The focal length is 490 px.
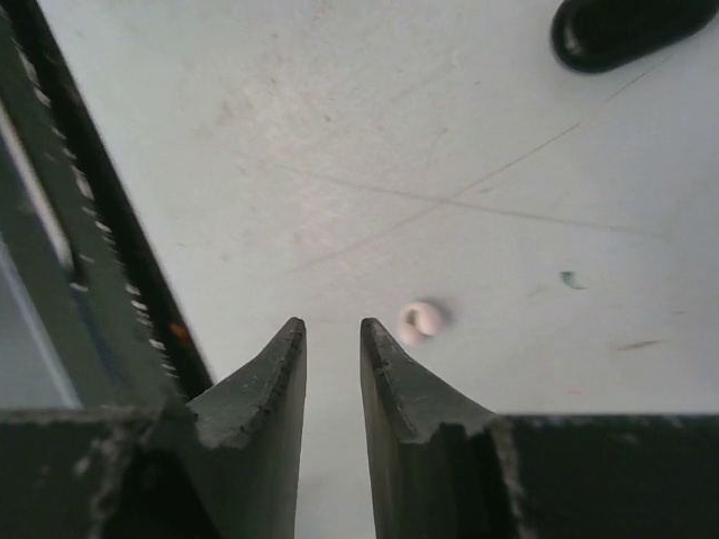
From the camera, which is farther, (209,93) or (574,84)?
(209,93)

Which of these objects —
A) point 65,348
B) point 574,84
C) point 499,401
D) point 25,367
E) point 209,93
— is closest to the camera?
point 574,84

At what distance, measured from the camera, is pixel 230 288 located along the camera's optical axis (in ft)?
1.102

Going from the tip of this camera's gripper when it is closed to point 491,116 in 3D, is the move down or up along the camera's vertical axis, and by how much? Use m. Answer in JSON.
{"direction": "up", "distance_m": 0.098}

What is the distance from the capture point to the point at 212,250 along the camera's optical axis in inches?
13.18

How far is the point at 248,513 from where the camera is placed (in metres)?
0.057

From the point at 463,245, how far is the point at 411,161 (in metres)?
0.056

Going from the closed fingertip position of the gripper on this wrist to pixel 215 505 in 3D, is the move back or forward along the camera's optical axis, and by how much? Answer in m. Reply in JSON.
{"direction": "back", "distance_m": 0.105}

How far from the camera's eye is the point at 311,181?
0.299 m

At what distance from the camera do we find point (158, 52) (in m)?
0.319

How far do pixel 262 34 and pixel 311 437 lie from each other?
0.266 metres

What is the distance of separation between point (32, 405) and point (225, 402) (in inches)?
18.35

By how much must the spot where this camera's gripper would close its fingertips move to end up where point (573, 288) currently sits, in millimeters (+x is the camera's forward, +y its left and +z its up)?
(111, -121, 8)

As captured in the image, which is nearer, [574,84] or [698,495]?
[698,495]

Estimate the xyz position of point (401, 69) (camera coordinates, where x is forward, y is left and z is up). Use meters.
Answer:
(0.268, -0.023, 0.111)

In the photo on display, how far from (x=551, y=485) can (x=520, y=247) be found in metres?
0.245

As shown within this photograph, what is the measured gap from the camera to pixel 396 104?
273 mm

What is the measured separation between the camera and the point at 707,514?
32 mm

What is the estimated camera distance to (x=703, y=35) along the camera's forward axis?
22.1 cm

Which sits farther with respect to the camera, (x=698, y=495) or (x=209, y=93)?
(x=209, y=93)

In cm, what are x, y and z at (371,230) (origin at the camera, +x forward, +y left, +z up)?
(29.2, -0.7, 2.3)

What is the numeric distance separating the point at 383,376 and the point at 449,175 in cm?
19.3

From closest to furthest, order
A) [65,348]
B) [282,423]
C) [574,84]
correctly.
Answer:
[282,423] < [574,84] < [65,348]

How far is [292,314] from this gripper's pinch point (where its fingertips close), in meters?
0.178

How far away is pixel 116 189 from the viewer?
0.360m

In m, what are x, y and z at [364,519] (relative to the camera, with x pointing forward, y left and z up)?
(0.334, -0.003, -0.173)

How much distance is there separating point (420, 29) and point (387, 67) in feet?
0.085
